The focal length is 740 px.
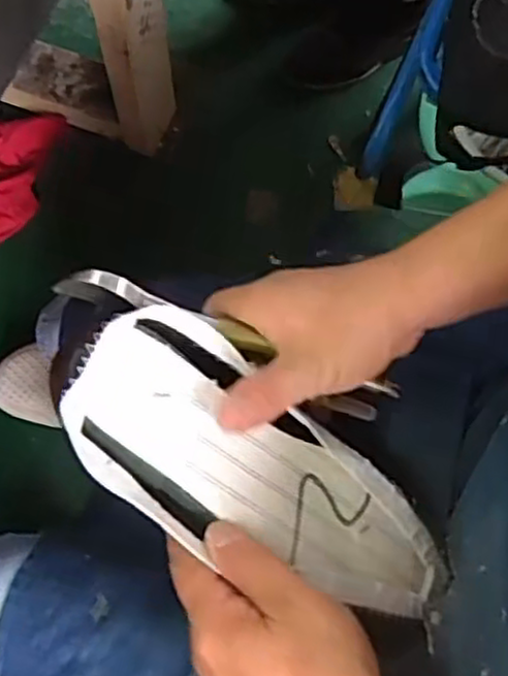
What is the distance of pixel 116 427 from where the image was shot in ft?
1.222

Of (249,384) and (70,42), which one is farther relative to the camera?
(70,42)

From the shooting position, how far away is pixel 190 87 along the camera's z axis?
1146 millimetres

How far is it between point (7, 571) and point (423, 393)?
27.4cm

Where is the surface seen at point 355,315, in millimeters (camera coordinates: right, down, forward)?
(49, -12, 367)

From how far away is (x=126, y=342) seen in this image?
0.381 meters

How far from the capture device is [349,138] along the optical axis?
1.155m

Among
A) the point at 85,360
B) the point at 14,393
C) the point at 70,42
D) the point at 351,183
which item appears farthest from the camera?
the point at 70,42

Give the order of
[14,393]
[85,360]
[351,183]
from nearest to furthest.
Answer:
[85,360] → [351,183] → [14,393]

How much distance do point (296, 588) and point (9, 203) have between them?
892 millimetres

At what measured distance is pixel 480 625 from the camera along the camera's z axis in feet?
1.161

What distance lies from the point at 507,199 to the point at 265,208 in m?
0.836

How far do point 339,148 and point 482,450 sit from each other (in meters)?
0.813

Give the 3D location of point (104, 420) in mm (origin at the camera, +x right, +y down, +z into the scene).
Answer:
(-75, 40, 370)

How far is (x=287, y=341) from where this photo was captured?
376 millimetres

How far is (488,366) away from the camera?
1.457ft

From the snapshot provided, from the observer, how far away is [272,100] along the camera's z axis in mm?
1169

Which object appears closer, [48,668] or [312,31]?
[48,668]

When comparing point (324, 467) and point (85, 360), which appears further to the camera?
point (324, 467)

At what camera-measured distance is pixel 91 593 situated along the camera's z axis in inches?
17.73

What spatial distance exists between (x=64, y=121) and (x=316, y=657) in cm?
95.3

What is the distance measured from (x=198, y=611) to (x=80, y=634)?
0.115m

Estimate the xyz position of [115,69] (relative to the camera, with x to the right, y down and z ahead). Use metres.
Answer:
(-0.181, -0.350, 0.924)
